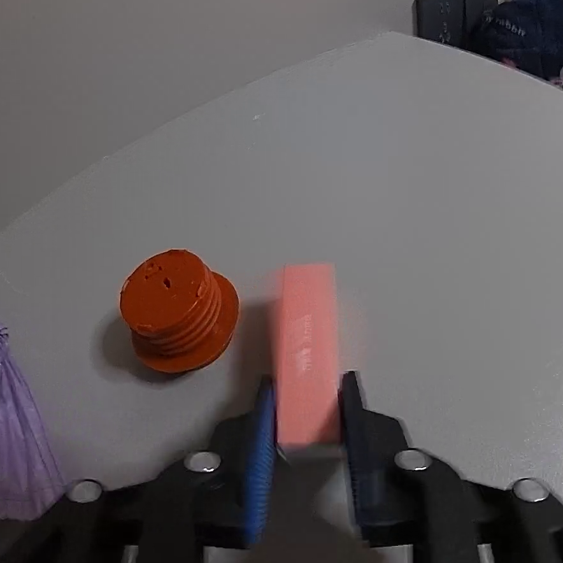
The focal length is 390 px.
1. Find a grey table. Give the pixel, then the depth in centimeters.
(498, 243), 16 cm
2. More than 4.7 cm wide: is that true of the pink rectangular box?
no
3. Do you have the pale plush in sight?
no
